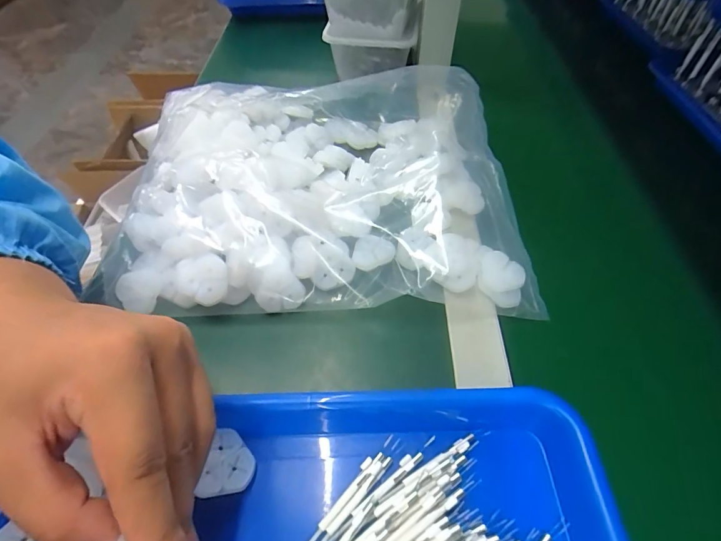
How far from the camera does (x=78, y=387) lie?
0.460 ft

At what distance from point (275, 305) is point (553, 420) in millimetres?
207

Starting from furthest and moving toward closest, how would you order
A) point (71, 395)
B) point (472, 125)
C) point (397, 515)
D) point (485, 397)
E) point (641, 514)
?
1. point (641, 514)
2. point (472, 125)
3. point (485, 397)
4. point (397, 515)
5. point (71, 395)

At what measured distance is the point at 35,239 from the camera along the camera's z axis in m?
0.222

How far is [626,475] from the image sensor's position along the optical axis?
2.170ft

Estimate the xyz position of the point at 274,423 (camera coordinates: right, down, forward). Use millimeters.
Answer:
(-54, 96, 244)

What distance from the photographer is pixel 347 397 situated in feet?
0.783

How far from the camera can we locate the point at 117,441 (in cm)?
13.9

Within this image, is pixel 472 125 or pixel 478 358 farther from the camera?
pixel 472 125

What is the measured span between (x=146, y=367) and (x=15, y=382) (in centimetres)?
4.5

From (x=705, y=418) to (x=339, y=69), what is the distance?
2.490 ft

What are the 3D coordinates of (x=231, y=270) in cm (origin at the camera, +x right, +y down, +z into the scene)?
(-10.1, 0.0, 30.2)

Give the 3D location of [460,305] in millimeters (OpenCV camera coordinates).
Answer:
(80, 28, 310)

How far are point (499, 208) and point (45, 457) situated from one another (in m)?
0.353

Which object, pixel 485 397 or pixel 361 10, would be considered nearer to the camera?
pixel 485 397

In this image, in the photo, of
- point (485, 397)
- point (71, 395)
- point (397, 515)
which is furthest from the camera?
point (485, 397)

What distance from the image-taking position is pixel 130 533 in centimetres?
13.7

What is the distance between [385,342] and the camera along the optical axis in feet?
1.017

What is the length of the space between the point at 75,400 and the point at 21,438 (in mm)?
30

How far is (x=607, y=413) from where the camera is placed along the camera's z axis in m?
0.692

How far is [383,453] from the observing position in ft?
0.785

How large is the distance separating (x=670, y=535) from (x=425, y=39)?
2.852 feet

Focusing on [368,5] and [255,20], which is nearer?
[368,5]
